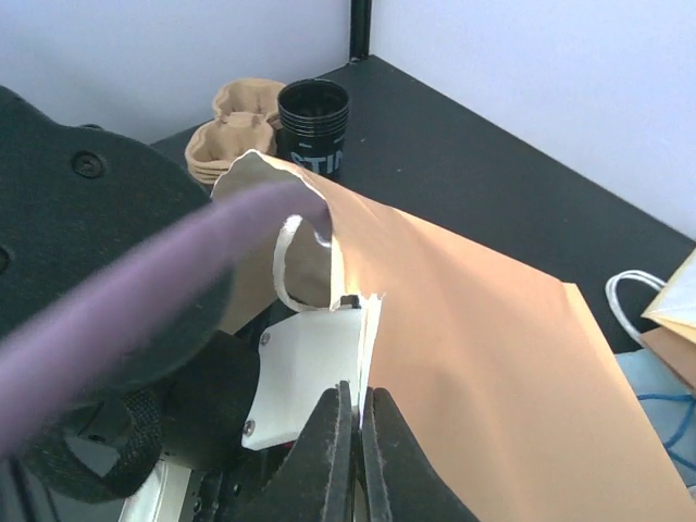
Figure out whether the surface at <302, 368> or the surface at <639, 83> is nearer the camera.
surface at <302, 368>

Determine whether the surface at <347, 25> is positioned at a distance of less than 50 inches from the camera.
yes

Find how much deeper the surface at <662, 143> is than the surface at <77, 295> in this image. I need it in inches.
17.5

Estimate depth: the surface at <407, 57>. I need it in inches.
30.9

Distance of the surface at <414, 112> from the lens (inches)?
28.0

